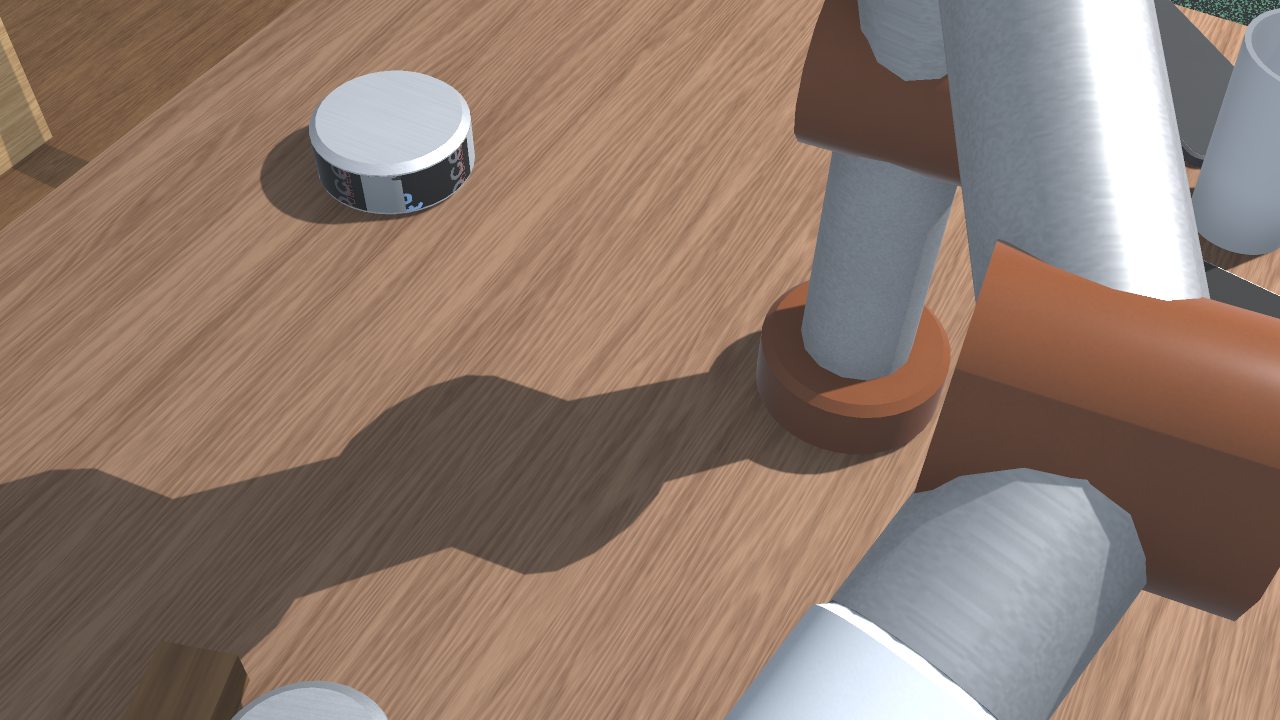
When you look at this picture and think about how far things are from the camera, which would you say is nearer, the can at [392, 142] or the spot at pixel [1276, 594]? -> The spot at pixel [1276, 594] is nearer.
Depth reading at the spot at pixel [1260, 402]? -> 0.248 m.
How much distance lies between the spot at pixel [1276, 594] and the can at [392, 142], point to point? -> approx 0.465 m
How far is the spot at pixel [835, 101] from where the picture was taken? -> Estimated at 0.444 m.
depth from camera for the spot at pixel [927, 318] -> I'd estimate 0.581 m.
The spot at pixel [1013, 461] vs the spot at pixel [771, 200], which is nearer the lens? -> The spot at pixel [1013, 461] is closest.
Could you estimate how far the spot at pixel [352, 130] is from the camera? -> It's about 0.658 m away.
